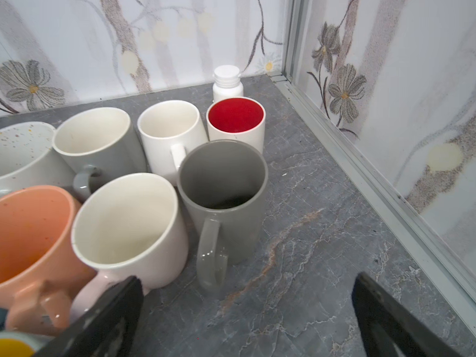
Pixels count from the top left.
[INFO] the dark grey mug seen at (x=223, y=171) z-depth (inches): 9
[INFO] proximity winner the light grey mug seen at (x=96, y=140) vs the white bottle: light grey mug
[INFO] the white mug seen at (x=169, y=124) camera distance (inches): 12
